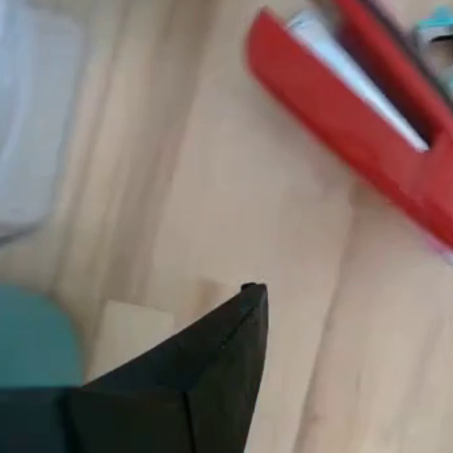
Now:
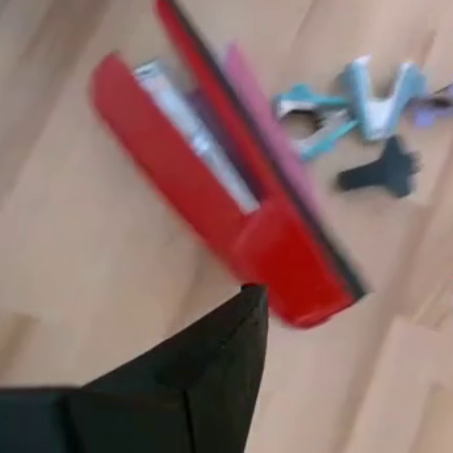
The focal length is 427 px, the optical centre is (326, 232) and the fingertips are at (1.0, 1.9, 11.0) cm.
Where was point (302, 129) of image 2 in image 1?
[443, 57]
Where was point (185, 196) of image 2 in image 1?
[353, 144]
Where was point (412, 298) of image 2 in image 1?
out of view
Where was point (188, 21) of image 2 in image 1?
out of view
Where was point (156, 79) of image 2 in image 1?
[310, 26]
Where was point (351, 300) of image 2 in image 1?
out of view
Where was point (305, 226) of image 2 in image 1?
out of view
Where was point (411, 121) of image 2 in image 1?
out of view
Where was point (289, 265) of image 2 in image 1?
out of view
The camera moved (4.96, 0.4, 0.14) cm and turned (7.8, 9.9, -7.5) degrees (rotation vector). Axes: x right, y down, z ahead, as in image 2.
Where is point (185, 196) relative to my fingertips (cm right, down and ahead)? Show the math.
Same point in image 1: (353, 144)
Lens distortion: small
Without the rotation = (353, 144) rotated by (-7.8, -9.9, 7.5) degrees = (287, 203)
Parallax in x = 287 - 185 = 102 px
Pixels from centre = 287 - 326 = -39 px
Depth = (focal length * move right - pixels from centre * move ahead) / parallax = (427 * 4.96 - (-39) * 0.14) / 102 = (2117.92 - (-5.46)) / 102 = 2123.38 / 102 = 20.8 cm
Right of the camera = (x - centre x) * depth / focal length = (185 - 326) * 20.8 / 427 = -6.9 cm
Down from the camera = (y - centre y) * depth / focal length = (196 - 232) * 20.8 / 427 = -1.8 cm
From the fingertips = (right, down, depth) - fingertips = (-6.9, -1.8, 20.8) - (1.0, 1.9, 11.0) = (-7.9, -3.7, 9.8) cm
Would closing now pinch that exact spot? no
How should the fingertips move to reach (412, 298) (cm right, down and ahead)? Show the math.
Same point in image 1: out of view, so can't triangulate
Depth ≈ 30.0 cm
Right of the camera = (x - centre x) * depth / focal length = (412 - 326) * 30.0 / 427 = 6.0 cm
Down from the camera = (y - centre y) * depth / focal length = (298 - 232) * 30.0 / 427 = 4.6 cm
From the fingertips = (right, down, depth) - fingertips = (6.0, 4.6, 30.0) - (1.0, 1.9, 11.0) = (5.0, 2.7, 19.0) cm
Would closing now pinch that exact spot? no
